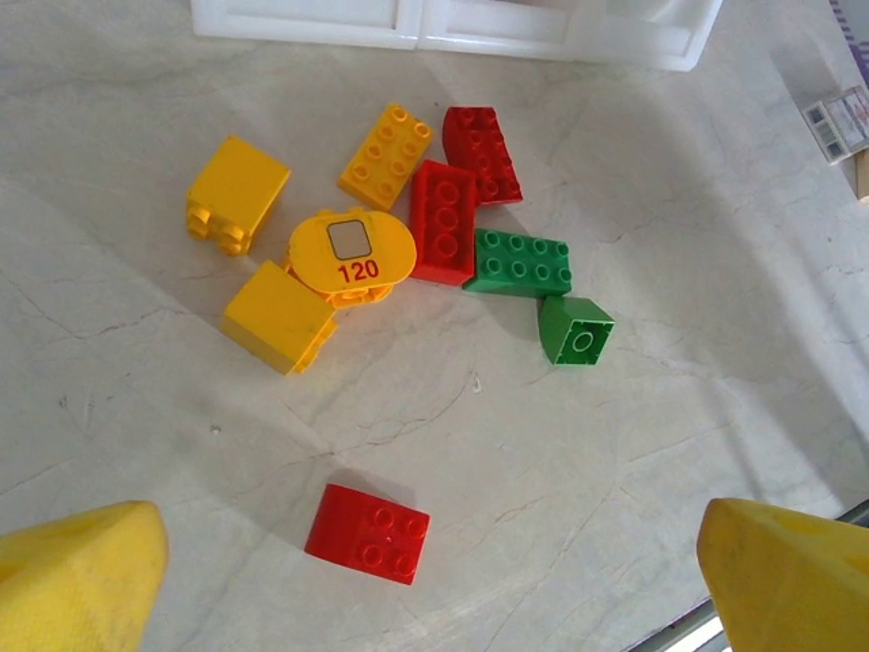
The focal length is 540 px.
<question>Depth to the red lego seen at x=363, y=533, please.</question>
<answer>About 23.7 centimeters.</answer>
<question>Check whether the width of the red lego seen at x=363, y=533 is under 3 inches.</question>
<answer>yes</answer>
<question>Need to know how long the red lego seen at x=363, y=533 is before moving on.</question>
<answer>close to 5.1 centimeters</answer>
